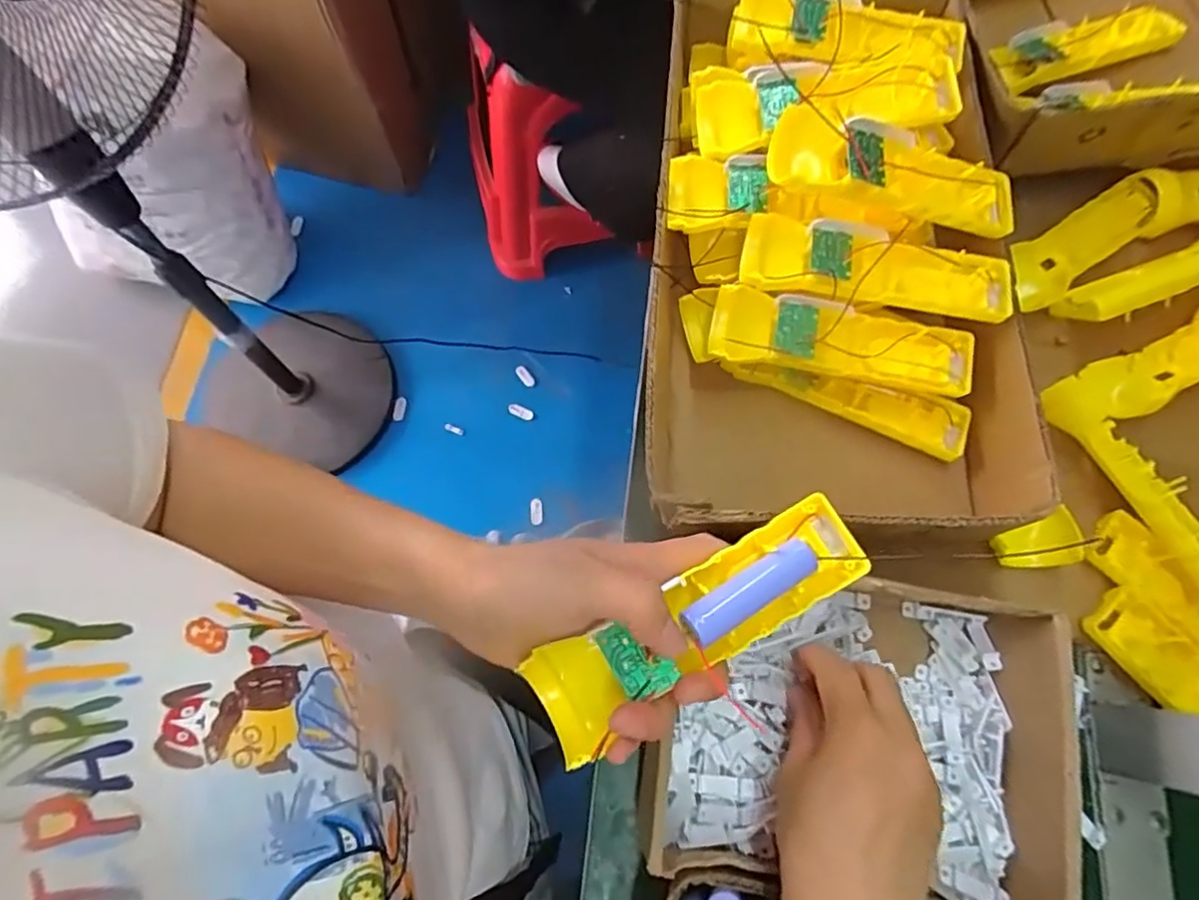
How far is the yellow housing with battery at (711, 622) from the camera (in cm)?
27.5
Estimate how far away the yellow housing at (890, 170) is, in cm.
38.0
